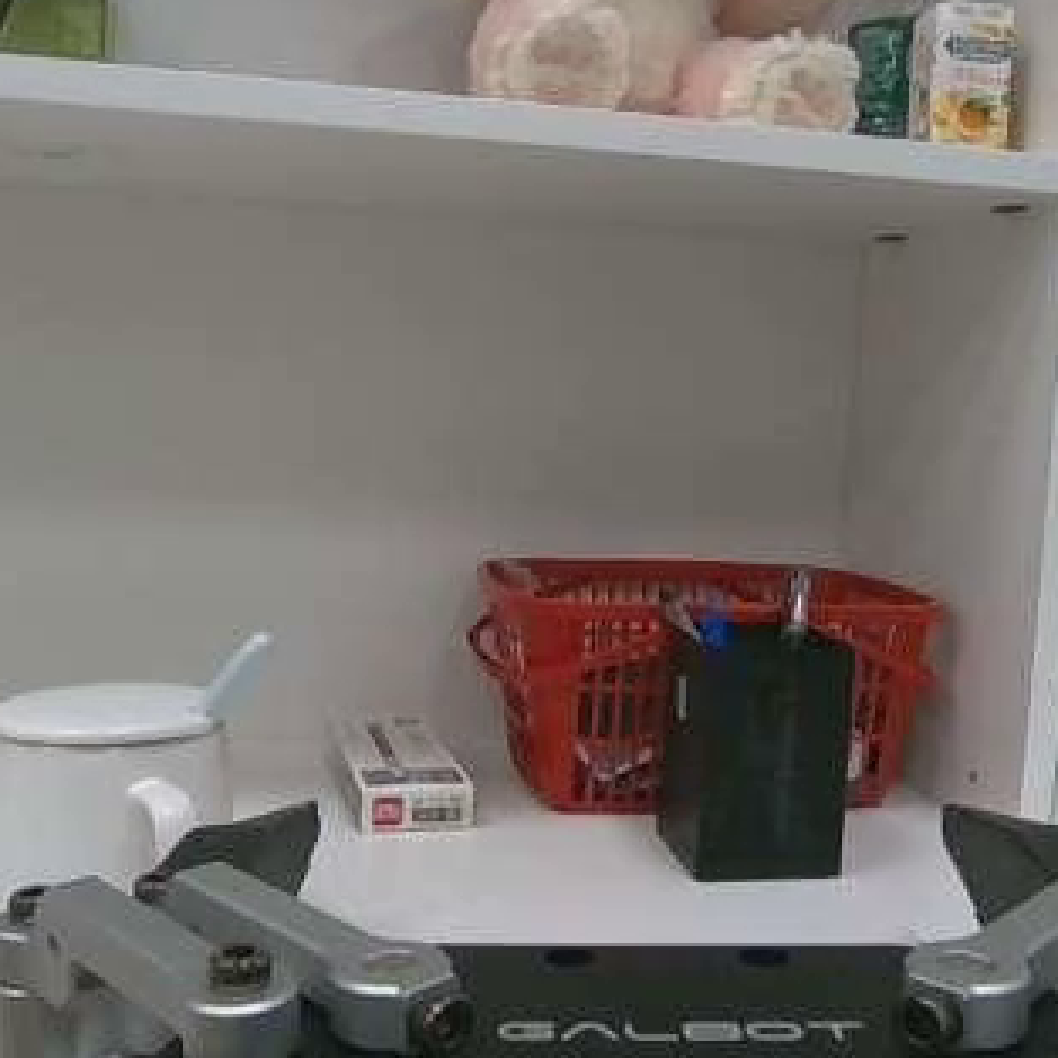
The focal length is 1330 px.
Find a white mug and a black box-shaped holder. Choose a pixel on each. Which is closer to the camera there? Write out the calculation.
White mug: at (99, 789), depth ≈ 45.1 cm
Black box-shaped holder: at (748, 752), depth ≈ 60.4 cm
Depths: 45.1 < 60.4
Closer to the camera: white mug
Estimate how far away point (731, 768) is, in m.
0.603
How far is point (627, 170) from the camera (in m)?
0.628
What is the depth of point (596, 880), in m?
0.604
